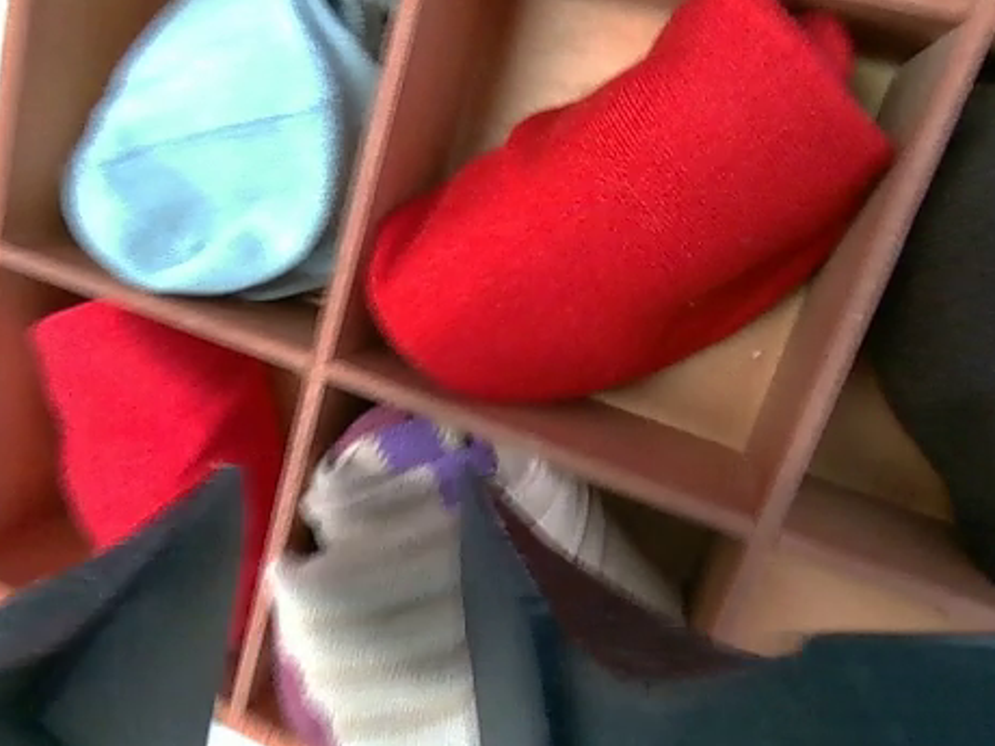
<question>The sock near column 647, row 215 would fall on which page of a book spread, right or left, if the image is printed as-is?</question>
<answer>Right</answer>
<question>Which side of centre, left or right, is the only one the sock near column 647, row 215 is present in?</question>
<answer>Right</answer>
